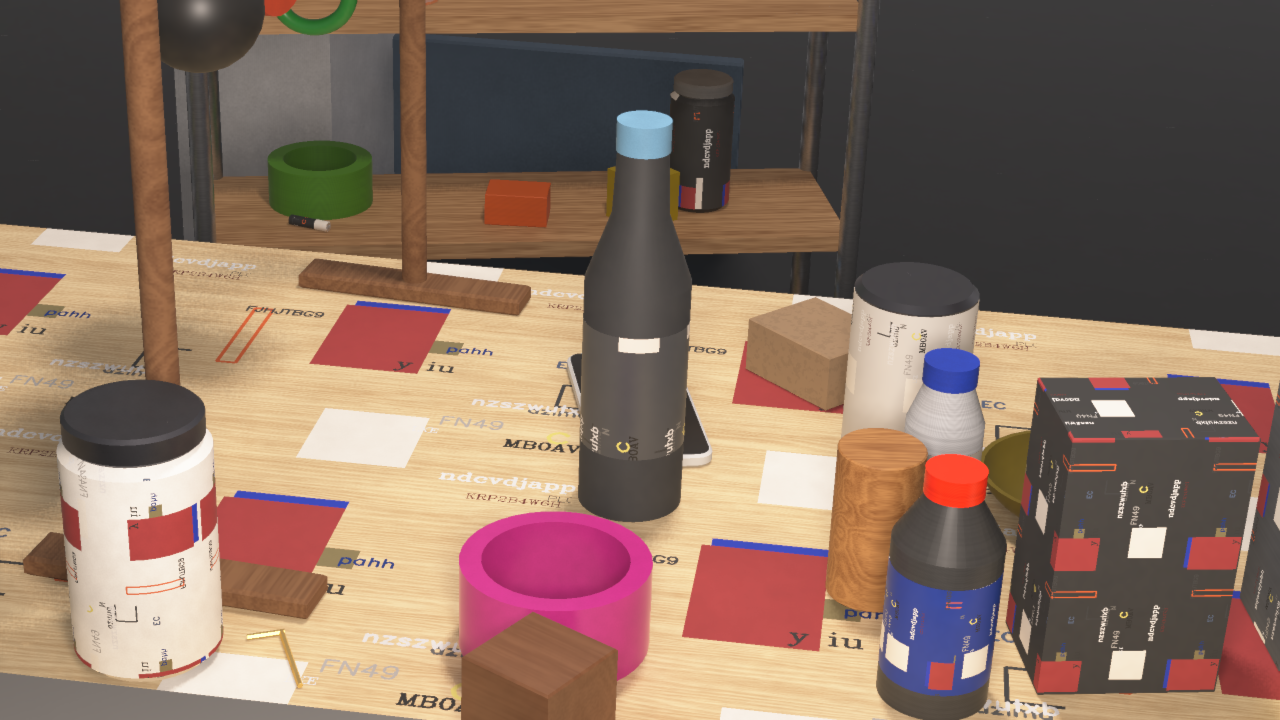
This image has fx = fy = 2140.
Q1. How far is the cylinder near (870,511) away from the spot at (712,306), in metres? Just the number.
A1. 0.40

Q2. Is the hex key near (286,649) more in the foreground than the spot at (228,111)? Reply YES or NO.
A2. YES

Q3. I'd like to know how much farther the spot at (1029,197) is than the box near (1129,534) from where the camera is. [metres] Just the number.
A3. 2.67

